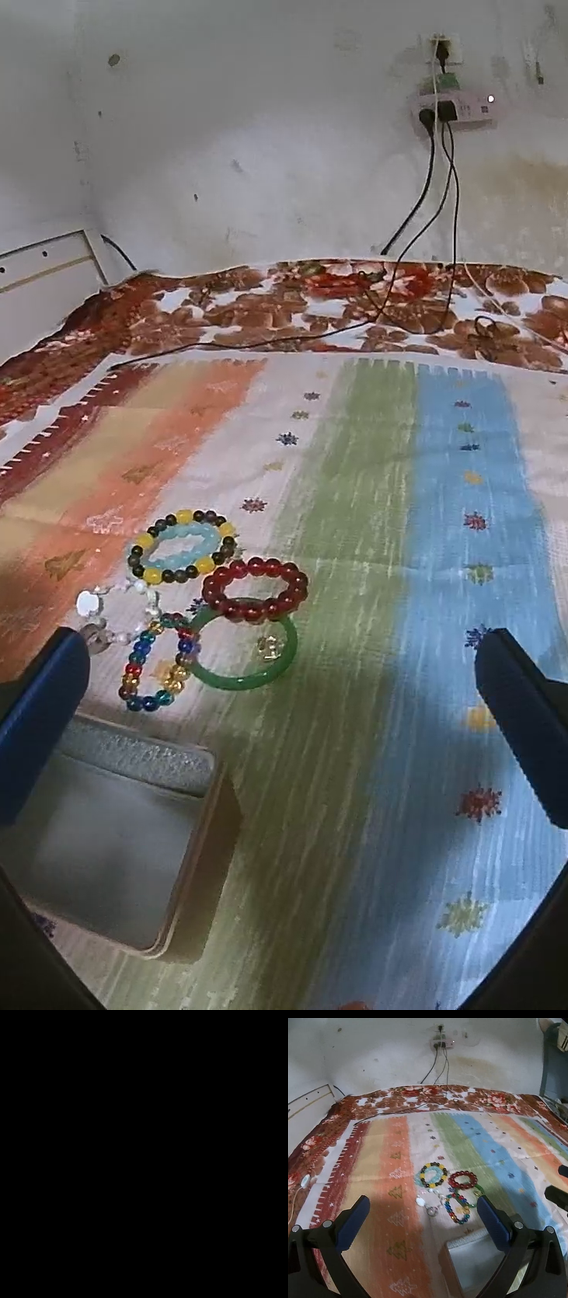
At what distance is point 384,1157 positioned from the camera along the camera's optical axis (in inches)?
15.56

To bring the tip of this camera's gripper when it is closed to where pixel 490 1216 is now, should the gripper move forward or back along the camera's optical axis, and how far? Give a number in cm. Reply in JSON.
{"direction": "back", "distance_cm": 4.6}

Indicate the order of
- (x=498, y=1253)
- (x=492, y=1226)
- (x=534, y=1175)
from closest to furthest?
(x=492, y=1226), (x=498, y=1253), (x=534, y=1175)

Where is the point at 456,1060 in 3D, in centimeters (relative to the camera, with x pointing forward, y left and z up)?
(83.7, -23.5, 78.6)

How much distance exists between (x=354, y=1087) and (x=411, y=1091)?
1.648ft

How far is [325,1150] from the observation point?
41.5 centimetres

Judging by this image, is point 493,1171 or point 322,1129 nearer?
point 493,1171

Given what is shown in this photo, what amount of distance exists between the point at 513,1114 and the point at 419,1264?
3.331 ft

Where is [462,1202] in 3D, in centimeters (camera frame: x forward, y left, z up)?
(27.6, -7.7, -9.9)

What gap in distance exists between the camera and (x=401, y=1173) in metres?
0.345

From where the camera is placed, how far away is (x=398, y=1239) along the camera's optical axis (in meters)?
0.201

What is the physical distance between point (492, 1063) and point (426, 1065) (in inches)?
23.10

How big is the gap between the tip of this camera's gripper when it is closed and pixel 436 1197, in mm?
168

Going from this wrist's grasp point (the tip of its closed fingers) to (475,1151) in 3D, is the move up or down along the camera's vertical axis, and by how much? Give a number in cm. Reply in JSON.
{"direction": "up", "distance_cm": 5.9}

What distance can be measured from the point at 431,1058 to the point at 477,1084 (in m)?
0.445

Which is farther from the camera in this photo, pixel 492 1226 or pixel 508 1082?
pixel 508 1082

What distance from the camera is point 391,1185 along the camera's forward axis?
30.9cm

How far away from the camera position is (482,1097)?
2.862ft

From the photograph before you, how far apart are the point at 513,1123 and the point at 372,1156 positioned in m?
0.748

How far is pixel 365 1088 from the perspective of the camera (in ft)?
2.985

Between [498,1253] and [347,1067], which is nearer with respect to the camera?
[498,1253]

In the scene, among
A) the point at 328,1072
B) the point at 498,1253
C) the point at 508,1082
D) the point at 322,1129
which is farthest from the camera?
the point at 508,1082

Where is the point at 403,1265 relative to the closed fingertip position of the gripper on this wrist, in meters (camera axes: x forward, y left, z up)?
(0.031, 0.033, -0.138)

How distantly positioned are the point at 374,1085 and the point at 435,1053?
21.68 inches

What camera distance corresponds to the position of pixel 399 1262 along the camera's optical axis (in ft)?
0.542

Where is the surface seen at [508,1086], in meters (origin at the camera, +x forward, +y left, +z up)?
(0.968, -0.782, 0.690)

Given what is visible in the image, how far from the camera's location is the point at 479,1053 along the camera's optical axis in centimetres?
78.7
